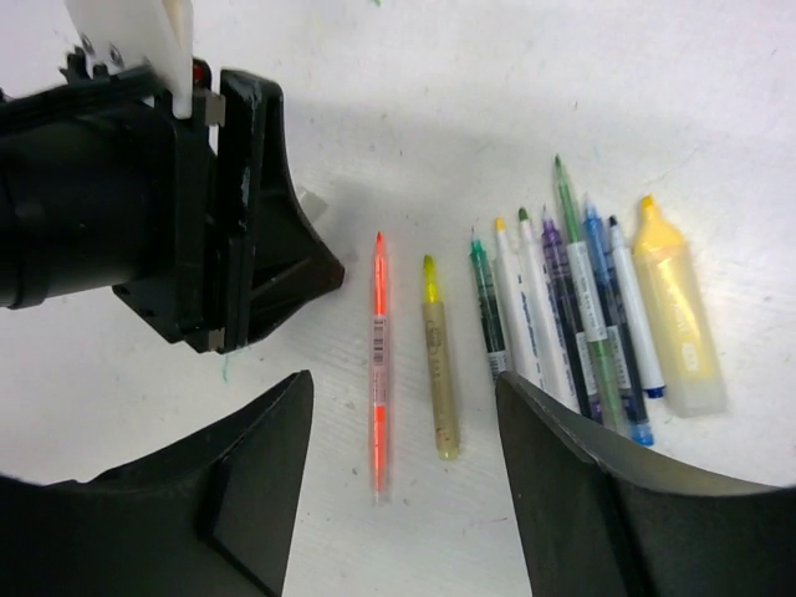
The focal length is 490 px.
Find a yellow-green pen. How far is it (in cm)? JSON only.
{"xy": [445, 425], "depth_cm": 24.9}
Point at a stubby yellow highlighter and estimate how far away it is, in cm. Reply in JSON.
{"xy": [664, 268], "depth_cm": 22.3}
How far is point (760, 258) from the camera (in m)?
0.22
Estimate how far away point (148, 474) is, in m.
0.08
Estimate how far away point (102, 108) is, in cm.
14.4
